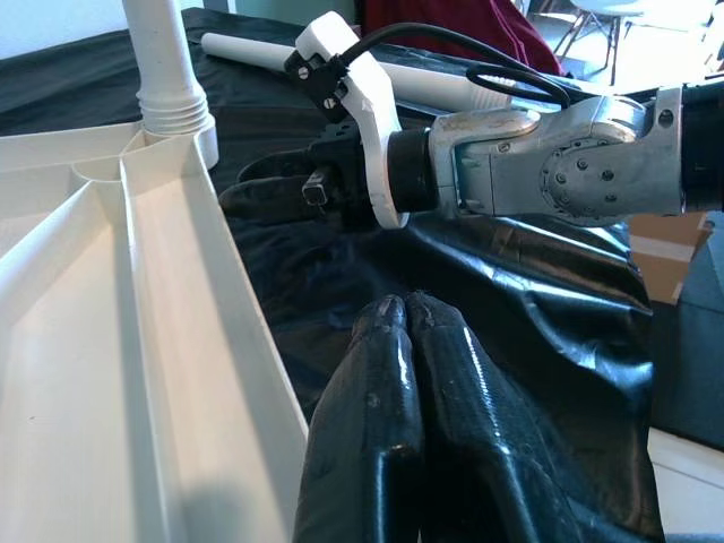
i need the depth for the point at (x=182, y=354)
215 mm
how far away is the point at (x=627, y=388) from the point at (x=589, y=433)
37 mm
Length of the straight line joining the point at (x=614, y=339) and the point at (x=621, y=220)?
78 mm
Is the point at (x=451, y=186) in excess of 600 mm from the lens?
no
Give me the depth of the point at (x=627, y=388).
239 mm
Guess how far the point at (x=621, y=220) is from the lens.
228 mm
As seen in the photo, which lies farther from the camera: the point at (x=589, y=433) or the point at (x=614, y=339)?
the point at (x=614, y=339)
